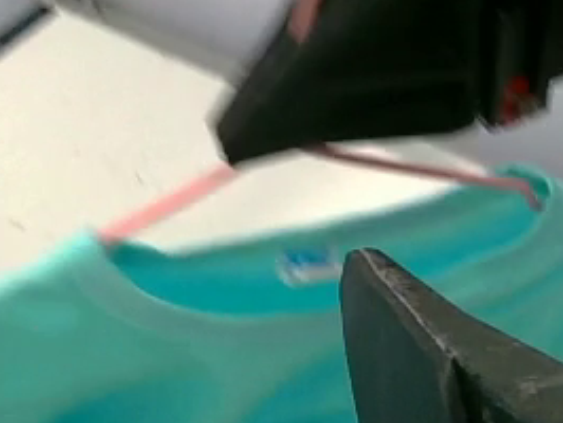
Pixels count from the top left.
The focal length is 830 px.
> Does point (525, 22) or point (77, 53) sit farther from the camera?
Point (77, 53).
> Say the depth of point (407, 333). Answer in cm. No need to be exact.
About 11cm.
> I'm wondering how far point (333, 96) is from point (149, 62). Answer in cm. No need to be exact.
About 69cm.
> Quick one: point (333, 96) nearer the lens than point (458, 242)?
Yes.
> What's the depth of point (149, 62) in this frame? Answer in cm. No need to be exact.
About 92cm.
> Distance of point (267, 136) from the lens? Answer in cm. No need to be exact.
About 27cm.
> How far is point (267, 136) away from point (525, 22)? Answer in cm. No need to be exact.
About 8cm.
